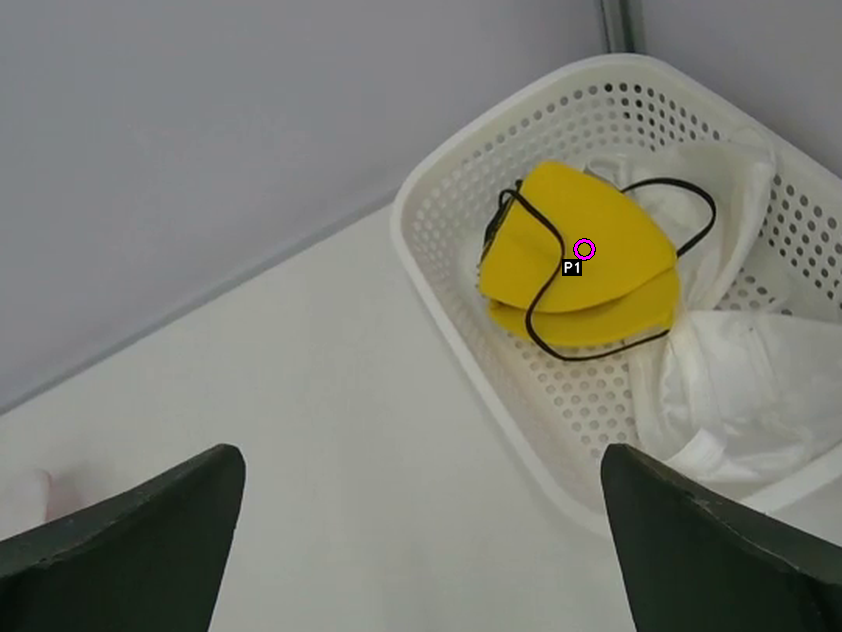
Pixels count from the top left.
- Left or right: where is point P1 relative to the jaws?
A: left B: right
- B
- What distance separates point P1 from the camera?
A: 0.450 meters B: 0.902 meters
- A
